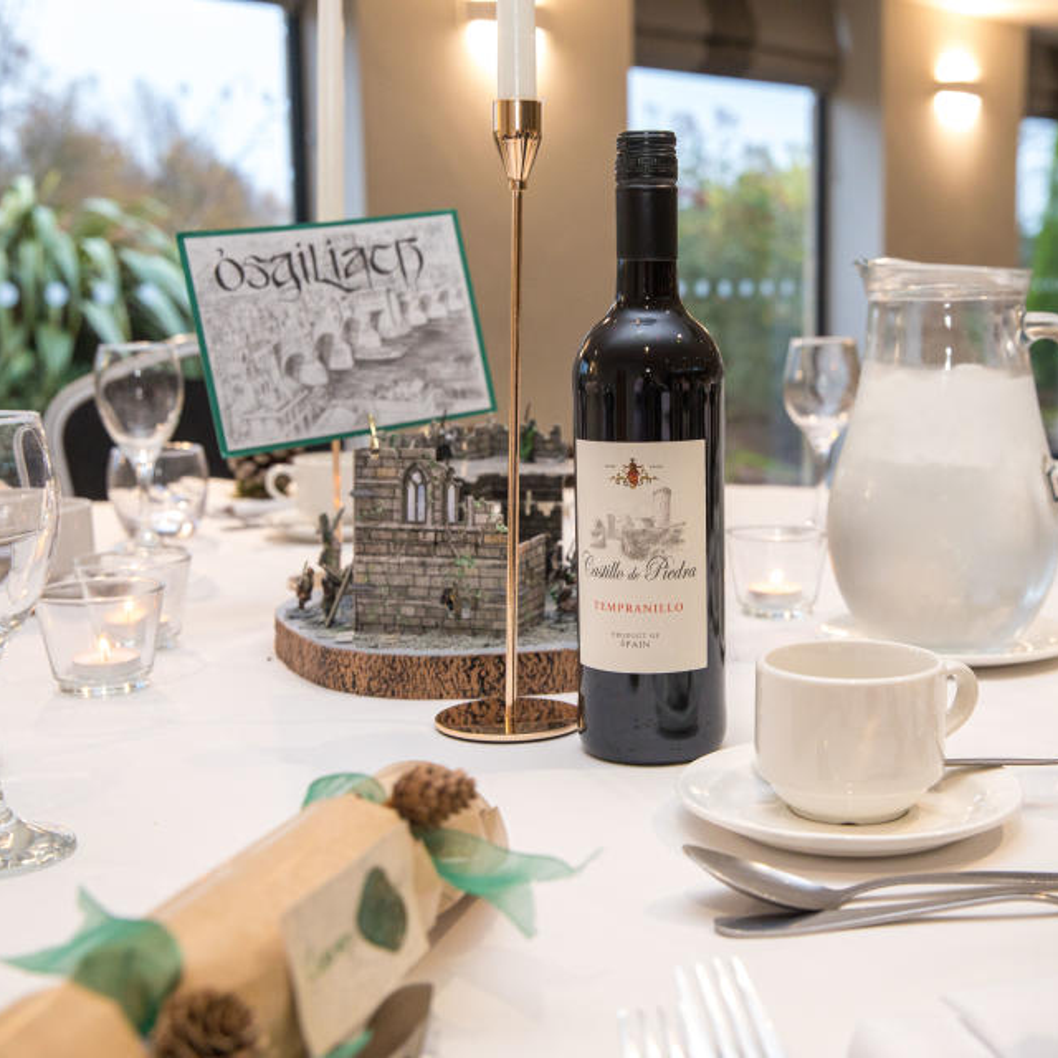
The estimated length of the red wine bottle is 29 centimeters.
Measured along its longest side, the brass candlestick holder at (x=509, y=705) is about 33 centimeters.
The red wine bottle is roughly 7 centimeters across.
A string stretched from the teaspoon at (x=837, y=895) to the white saucer at (x=792, y=832) would measure 4 centimeters.
The camera sees the white saucer at (x=792, y=832) at a depth of 88 centimeters.
From one end to the other, the white saucer at (x=792, y=832) is roughly 15 centimeters.
